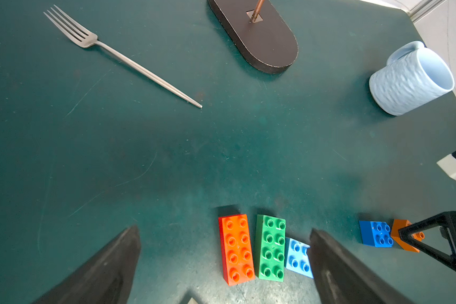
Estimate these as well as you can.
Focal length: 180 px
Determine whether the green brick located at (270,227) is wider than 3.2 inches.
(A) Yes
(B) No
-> B
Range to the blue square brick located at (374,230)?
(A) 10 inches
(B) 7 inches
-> A
